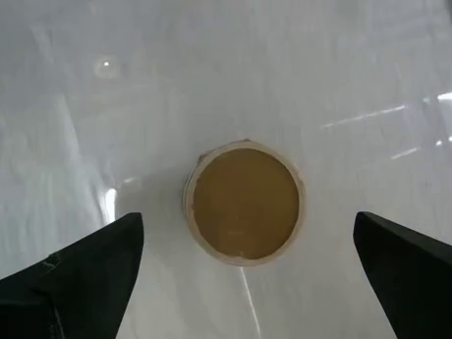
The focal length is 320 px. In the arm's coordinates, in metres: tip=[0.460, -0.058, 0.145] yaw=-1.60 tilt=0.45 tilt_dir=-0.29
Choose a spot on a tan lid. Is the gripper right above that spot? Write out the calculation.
Tan lid: pixel (244, 204)
Spot straight below the gripper: (237, 223)
Offset right in the picture ≈ 0.003 m
Offset up in the picture ≈ 0.009 m
Picture right, in the arm's axes = (cos(yaw), sin(yaw)) = (cos(-1.60), sin(-1.60)) = (-0.029, -1.000)
Picture up, in the arm's axes = (-sin(yaw), cos(yaw)) = (1.000, -0.029)
Move = offset right × picture right + offset up × picture up = 0.003 × (-0.029, -1.000) + 0.009 × (1.000, -0.029) = (0.009, -0.003) m
Goal = tip + move = (0.460, -0.058) + (0.009, -0.003) = (0.469, -0.061) m
Length of the move = √(0.009² + (-0.003)²) = 0.009 m
Lined up (within 0.02 m)? 0.009 < 0.02, so yes
